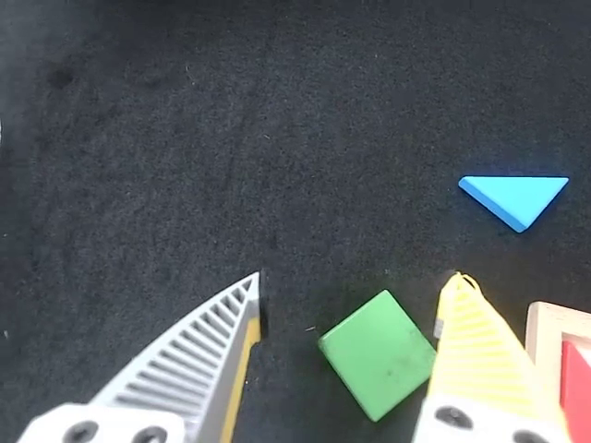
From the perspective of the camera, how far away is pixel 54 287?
0.588ft

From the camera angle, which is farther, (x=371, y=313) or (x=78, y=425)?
(x=371, y=313)

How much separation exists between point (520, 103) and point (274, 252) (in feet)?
0.474

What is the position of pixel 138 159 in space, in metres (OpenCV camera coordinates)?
(-0.070, -0.027, 0.202)

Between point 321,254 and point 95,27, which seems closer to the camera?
point 321,254

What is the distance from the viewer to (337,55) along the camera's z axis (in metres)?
0.224

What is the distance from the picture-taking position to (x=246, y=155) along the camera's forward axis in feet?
0.665

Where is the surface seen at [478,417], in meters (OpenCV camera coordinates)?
(0.035, 0.037, 0.077)

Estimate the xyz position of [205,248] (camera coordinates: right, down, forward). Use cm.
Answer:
(-3.5, 1.4, 18.5)

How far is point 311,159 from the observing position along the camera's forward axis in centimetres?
20.1

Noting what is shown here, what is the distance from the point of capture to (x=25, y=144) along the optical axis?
0.673 feet

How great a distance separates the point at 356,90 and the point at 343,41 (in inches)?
1.28

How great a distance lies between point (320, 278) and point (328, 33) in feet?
0.446

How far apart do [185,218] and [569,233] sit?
0.171m

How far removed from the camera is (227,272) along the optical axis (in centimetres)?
18.1

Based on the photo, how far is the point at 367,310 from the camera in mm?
166

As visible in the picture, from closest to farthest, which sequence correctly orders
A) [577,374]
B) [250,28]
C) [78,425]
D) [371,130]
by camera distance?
[78,425]
[577,374]
[371,130]
[250,28]

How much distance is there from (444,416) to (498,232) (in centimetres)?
12.8

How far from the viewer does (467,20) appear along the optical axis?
0.760ft

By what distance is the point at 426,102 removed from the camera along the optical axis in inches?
8.35

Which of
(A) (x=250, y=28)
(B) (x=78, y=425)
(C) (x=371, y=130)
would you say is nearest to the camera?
(B) (x=78, y=425)

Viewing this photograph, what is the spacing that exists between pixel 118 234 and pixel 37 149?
0.208 ft
